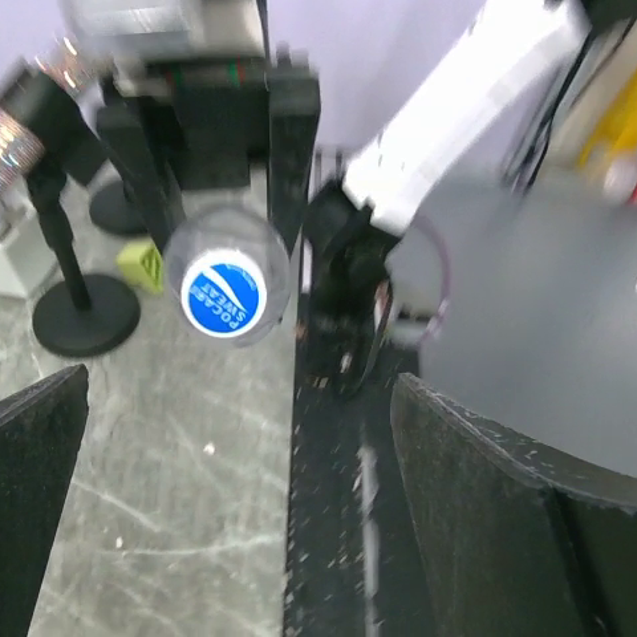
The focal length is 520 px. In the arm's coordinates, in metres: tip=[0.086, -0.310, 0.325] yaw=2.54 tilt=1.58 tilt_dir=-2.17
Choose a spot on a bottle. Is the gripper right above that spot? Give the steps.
Bottle: at (227, 266)
Spot straight below the gripper: (239, 612)
Error right in the image ≈ -0.005 m
Error up in the image ≈ 0.045 m
Image right, in the arm's axes = (cos(yaw), sin(yaw)) = (cos(2.54), sin(2.54)) = (-0.824, 0.566)
Image up, in the arm's axes = (-sin(yaw), cos(yaw)) = (-0.566, -0.824)
Move = error right × image right + error up × image up = -0.005 × (-0.824, 0.566) + 0.045 × (-0.566, -0.824) = (-0.021, -0.040) m
New position = tip + move = (0.086, -0.310) + (-0.021, -0.040) = (0.065, -0.350) m
Length of the move = √((-0.021)² + (-0.040)²) = 0.045 m
Lined up (within 0.02 m)? 0.045 ≥ 0.02, so no
